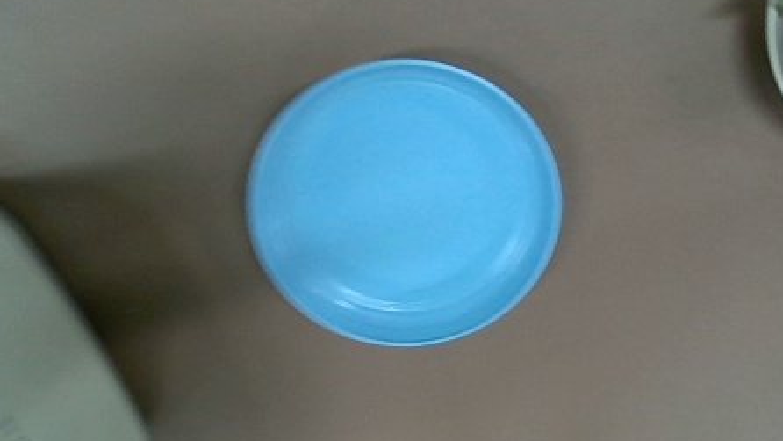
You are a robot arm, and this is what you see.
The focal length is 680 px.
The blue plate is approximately 20 cm in width.
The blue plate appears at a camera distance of 45 cm.
